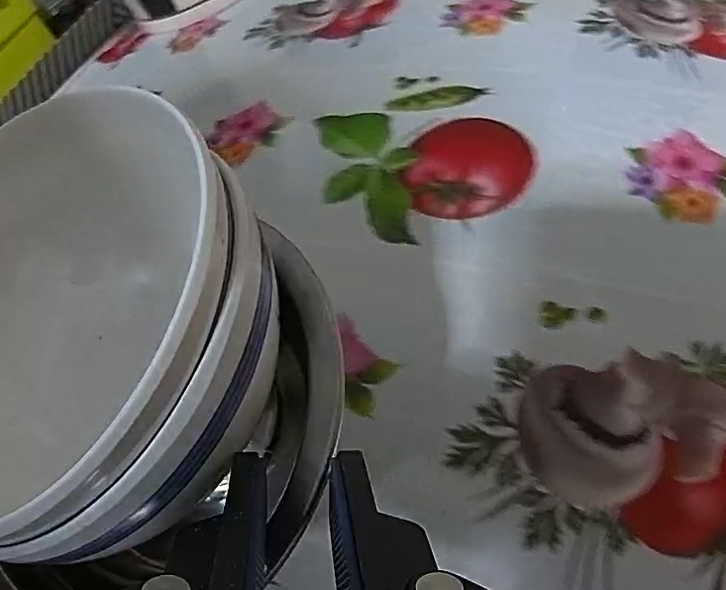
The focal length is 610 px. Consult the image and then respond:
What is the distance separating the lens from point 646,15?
0.309 metres

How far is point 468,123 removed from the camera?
0.978 feet

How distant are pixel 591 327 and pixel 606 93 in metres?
0.136

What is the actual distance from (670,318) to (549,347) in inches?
1.92

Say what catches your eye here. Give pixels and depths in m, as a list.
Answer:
- bottom bowl (313, 372): 0.141 m

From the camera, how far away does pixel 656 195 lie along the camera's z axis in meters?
0.240

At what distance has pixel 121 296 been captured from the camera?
0.479 feet

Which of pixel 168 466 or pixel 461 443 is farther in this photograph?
pixel 461 443

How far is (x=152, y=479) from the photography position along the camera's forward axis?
103 millimetres

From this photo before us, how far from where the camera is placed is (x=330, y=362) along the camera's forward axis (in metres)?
0.141

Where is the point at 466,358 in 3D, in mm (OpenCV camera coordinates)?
(39, 24, 228)

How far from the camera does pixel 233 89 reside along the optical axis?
38.7 cm

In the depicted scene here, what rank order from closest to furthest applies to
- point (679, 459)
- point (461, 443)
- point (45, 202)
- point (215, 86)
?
point (45, 202) < point (679, 459) < point (461, 443) < point (215, 86)

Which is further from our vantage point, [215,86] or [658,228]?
[215,86]

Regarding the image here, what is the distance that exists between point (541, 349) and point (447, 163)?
10.9cm

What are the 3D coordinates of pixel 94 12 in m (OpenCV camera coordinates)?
(-0.260, -0.287, 0.522)

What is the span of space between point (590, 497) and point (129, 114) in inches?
7.04

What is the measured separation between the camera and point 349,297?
26.1 cm
